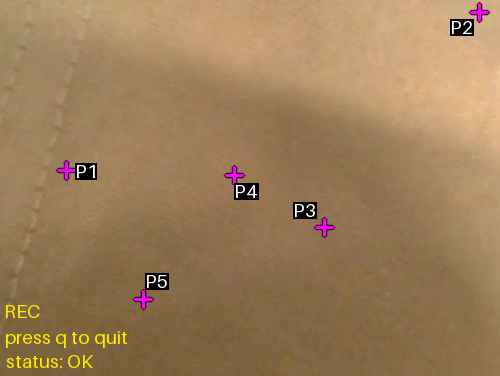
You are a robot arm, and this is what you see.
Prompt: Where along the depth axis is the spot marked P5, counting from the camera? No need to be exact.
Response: approximately 9 centimetres

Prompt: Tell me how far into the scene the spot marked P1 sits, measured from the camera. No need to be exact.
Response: approximately 9 centimetres

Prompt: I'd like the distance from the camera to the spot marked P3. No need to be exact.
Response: approximately 9 centimetres

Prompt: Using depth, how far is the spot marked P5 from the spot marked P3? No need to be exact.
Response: approximately 3 centimetres

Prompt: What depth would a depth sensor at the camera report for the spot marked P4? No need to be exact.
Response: approximately 9 centimetres

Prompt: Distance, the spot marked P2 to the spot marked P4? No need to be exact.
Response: approximately 4 centimetres

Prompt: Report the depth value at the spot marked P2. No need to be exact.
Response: approximately 10 centimetres

